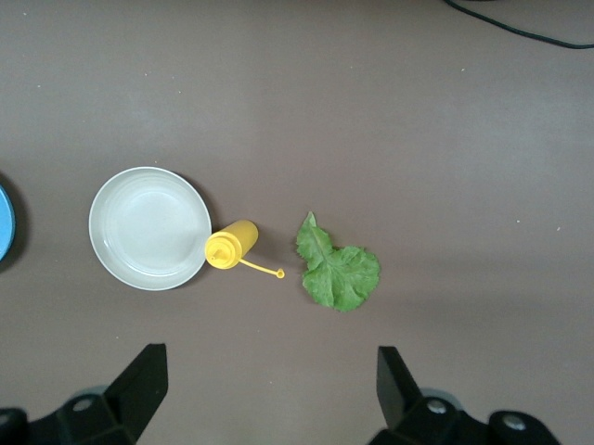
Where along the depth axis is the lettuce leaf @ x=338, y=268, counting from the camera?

Somewhere near 57.0cm.

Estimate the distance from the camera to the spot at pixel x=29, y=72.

The camera is 56.2cm from the spot at pixel x=29, y=72.

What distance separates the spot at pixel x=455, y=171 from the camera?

Somewhere near 55.6cm.

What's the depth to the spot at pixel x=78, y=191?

Looks like 58.6cm.

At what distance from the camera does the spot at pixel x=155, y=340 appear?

The spot at pixel x=155, y=340 sits about 61.9cm away.

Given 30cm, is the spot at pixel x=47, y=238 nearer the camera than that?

No

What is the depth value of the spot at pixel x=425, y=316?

It's 59.2cm away.

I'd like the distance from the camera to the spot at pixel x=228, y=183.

Somewhere near 57.4cm.

